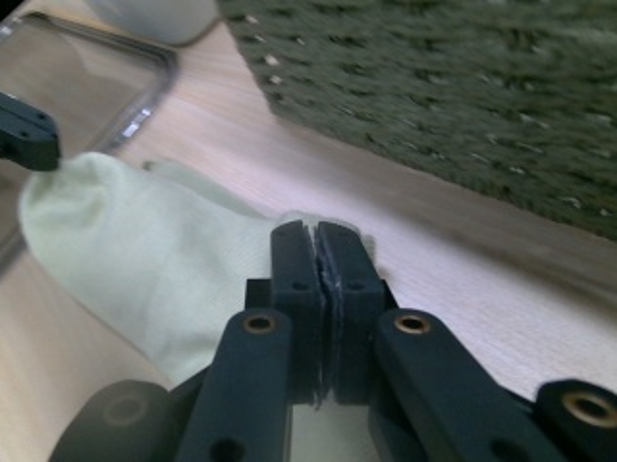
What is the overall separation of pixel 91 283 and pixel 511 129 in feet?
0.545

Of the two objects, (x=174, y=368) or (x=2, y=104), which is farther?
(x=2, y=104)

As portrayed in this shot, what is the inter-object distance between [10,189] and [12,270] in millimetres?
70

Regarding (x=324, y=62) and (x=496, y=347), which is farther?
(x=324, y=62)

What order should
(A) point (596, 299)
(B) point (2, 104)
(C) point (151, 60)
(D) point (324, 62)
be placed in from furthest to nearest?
(C) point (151, 60)
(B) point (2, 104)
(D) point (324, 62)
(A) point (596, 299)

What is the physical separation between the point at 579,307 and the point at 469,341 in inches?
1.28

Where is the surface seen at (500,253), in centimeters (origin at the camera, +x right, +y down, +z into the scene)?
(6.4, 0.7, 14.5)

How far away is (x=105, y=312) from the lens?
0.174 metres

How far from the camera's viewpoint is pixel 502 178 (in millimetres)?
142

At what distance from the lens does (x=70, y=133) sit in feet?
0.886

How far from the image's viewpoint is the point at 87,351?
17.9 cm

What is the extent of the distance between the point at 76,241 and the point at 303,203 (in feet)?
0.328

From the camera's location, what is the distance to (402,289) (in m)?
0.149

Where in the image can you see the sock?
[145, 253]

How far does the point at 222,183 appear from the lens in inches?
7.98

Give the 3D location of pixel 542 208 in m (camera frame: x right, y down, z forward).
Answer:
(0.076, -0.007, 0.142)

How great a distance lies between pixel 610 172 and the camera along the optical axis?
11.5 cm

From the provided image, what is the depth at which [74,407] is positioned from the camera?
0.167m
